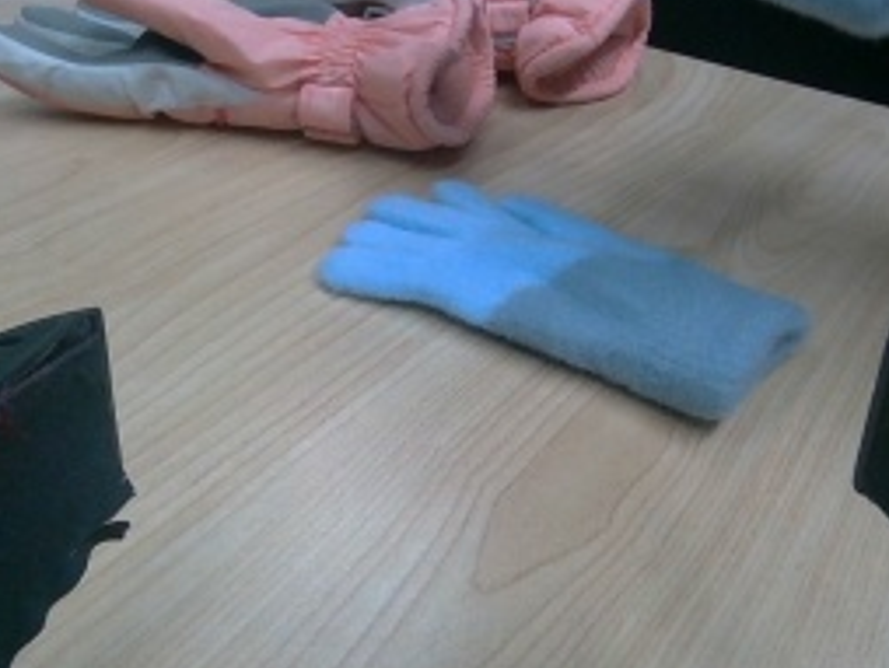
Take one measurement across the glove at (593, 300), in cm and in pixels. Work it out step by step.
True size ≈ 13.0 cm
Edge pixels: (362, 220), (775, 363)
Apparent size = √((775 - 362)² + (363 - 220)²) = 437 px
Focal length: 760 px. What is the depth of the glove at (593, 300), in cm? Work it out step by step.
Distance from the camera = focal length · true size / apparent size = 760 · 13.0 / 437 = 22.6 cm
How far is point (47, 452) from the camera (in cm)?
7.5
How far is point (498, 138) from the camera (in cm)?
33.0
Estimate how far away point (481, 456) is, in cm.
17.7
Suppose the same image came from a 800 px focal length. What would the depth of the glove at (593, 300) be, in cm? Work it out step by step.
Distance from the camera = focal length · true size / apparent size = 800 · 13.0 / 437 = 23.8 cm
